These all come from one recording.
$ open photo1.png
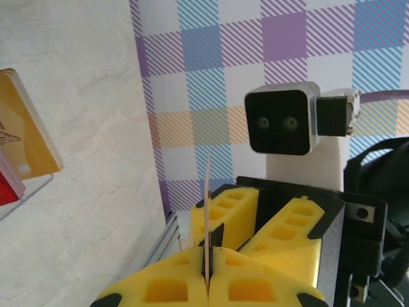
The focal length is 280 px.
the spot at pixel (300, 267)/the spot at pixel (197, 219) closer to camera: spot at pixel (300, 267)
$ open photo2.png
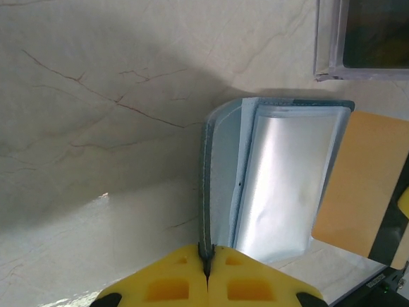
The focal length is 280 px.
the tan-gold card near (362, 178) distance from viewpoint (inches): 6.4
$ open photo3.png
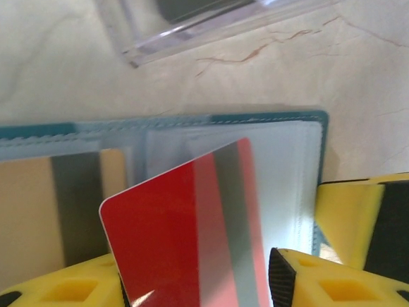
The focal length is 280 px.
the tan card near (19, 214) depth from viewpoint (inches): 3.0
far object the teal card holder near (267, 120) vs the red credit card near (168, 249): teal card holder
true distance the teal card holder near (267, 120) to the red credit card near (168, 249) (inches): 2.5
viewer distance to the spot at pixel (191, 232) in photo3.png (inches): 3.3
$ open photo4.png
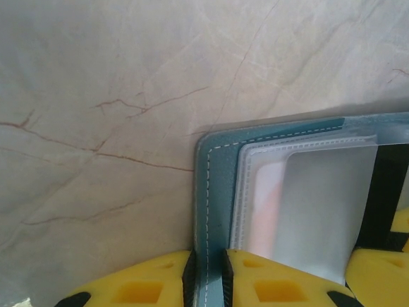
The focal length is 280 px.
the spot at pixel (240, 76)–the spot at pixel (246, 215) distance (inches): 1.7
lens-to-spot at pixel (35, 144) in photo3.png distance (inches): 3.0
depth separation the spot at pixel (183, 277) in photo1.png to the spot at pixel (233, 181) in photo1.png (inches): 24.5
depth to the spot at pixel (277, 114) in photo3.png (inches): 4.4
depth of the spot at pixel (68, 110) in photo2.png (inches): 3.6
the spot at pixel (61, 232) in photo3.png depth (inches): 3.2
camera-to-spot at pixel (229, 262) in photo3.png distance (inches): 3.8
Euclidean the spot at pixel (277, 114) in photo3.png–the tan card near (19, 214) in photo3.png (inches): 3.7
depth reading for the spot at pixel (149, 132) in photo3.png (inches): 3.6
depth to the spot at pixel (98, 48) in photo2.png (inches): 3.6
